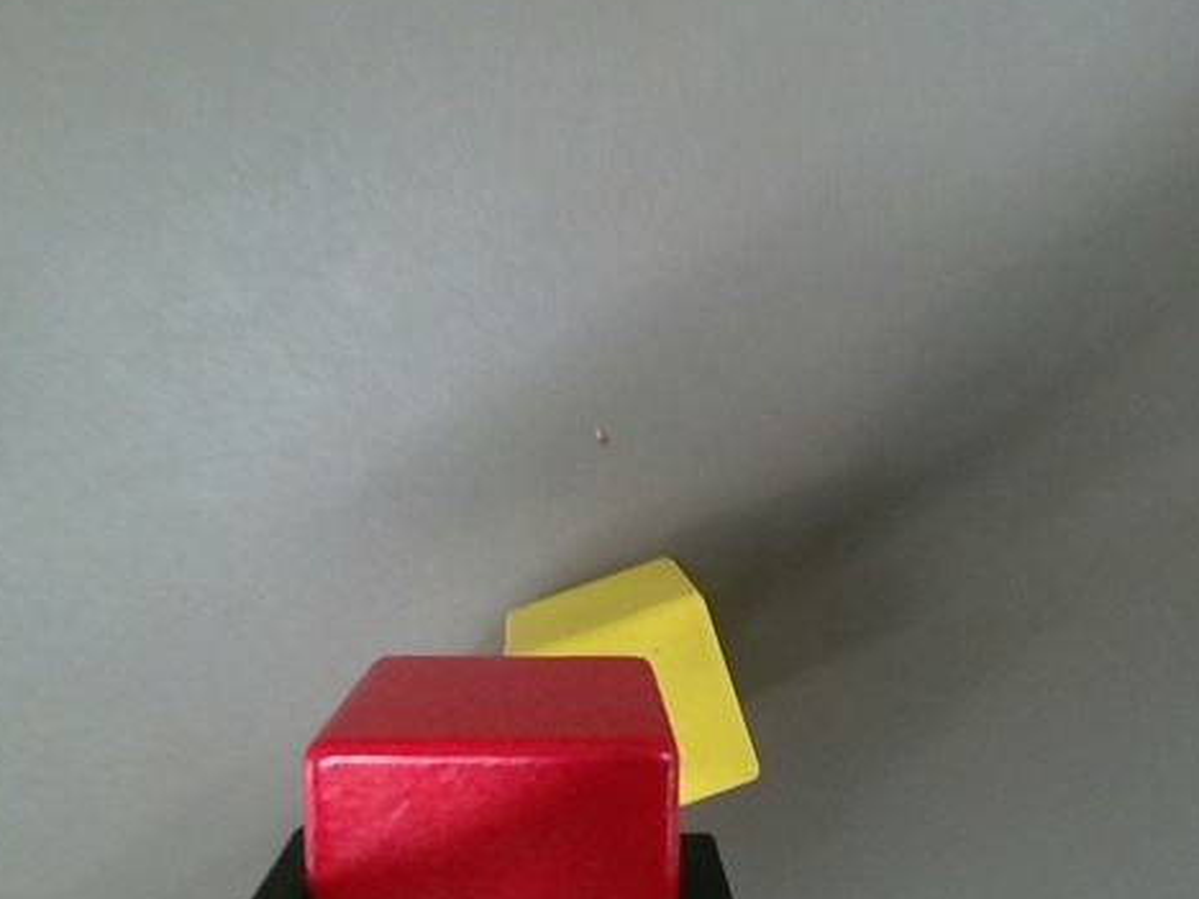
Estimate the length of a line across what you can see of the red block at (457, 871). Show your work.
True span ≈ 5.1 cm
Opposite edges: (306, 873), (677, 870)
Span in pixels = √((677 - 306)² + (873 - 870)²) = 371 px
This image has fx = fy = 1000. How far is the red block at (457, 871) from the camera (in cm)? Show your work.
Distance = focal length × true span / span in pixels = 1000 × 5.1 / 371 = 13.7 cm
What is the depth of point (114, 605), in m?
0.28
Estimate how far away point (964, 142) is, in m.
0.27
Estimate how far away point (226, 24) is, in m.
0.26
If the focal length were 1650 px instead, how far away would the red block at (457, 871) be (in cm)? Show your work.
Distance = focal length × true span / span in pixels = 1650 × 5.1 / 371 = 22.7 cm
